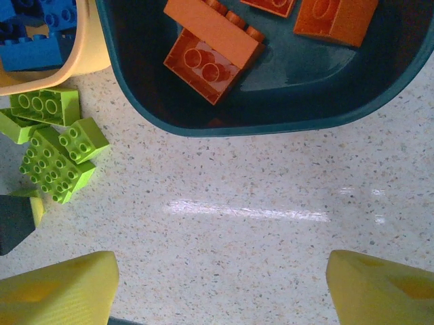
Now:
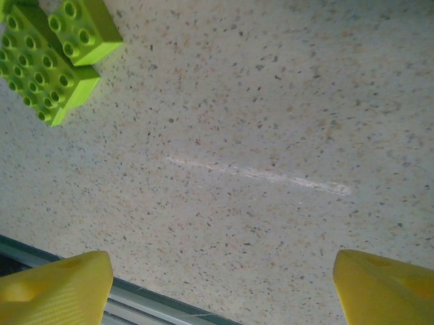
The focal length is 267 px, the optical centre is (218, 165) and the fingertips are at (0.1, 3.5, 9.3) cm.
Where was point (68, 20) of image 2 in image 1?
[72, 138]
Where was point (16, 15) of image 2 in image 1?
[37, 137]
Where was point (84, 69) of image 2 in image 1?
[84, 164]
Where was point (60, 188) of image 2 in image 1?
[70, 249]
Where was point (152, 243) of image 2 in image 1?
[147, 284]
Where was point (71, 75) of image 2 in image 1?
[76, 170]
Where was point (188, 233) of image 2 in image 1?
[172, 272]
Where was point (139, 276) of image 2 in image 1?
[140, 314]
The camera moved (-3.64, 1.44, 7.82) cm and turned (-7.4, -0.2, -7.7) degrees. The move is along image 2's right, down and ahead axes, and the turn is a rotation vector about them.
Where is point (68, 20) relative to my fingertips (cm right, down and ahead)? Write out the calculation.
Match in image 1: (72, 138)
Lens distortion: small
Without the rotation = (72, 138) rotated by (7.4, 0.2, 7.7) degrees = (77, 83)
Disparity in y = 83 - 20 = 63 px
Pixels from centre = 83 - 165 = -82 px
Depth = (focal length * move down - pixels from centre * move ahead) / disparity = (267 * 1.44 - (-82) * 7.82) / 63 = (384.48 - (-641.24)) / 63 = 1025.72 / 63 = 16.3 cm
Right of the camera = (x - centre x) * depth / focal length = (68 - 218) * 16.3 / 267 = -9.2 cm
Down from the camera = (y - centre y) * depth / focal length = (20 - 165) * 16.3 / 267 = -8.9 cm
From the fingertips = (right, down, depth) - fingertips = (-9.2, -8.9, 16.3) - (0.1, 3.5, 9.3) = (-9.3, -12.4, 7.0) cm
Would the fingertips close on that exact spot? no
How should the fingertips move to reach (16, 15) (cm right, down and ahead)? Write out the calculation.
Match in image 1: (37, 137)
Lens distortion: small
Without the rotation = (37, 137) rotated by (7.4, 0.2, 7.7) degrees = (41, 77)
Disparity in y = 77 - 15 = 62 px
Pixels from centre = 77 - 165 = -88 px
Depth = (focal length * move down - pixels from centre * move ahead) / disparity = (267 * 1.44 - (-88) * 7.82) / 62 = (384.48 - (-688.16)) / 62 = 1072.64 / 62 = 17.3 cm
Right of the camera ~ -13.2 cm
Down from the camera ~ -9.9 cm
From the fingertips = (right, down, depth) - fingertips = (-13.2, -9.9, 17.3) - (0.1, 3.5, 9.3) = (-13.3, -13.4, 8.0) cm
Would the fingertips close on that exact spot? no
